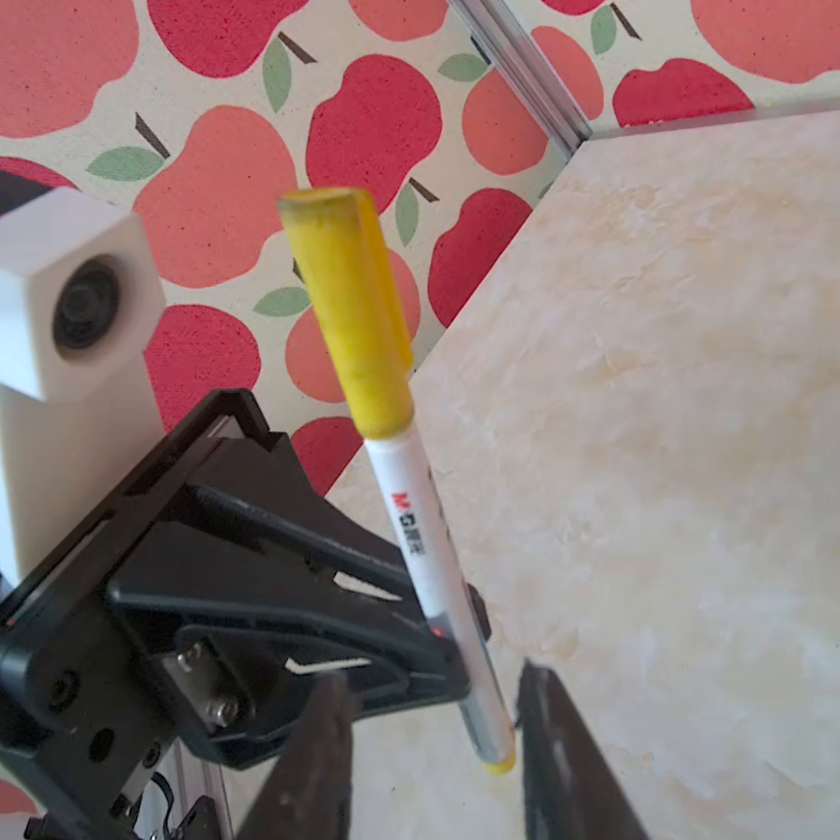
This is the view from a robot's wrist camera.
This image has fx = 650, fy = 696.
the yellow cap at column 330, row 218 how wide
Report lengths in centimetres. Number only. 1.3
What's the span of the yellow cap at column 330, row 218 along its longest direction in centimetres? Number only. 4.1
depth from camera for the yellow cap at column 330, row 218
Report lengths in centimetres. Number only. 9.7
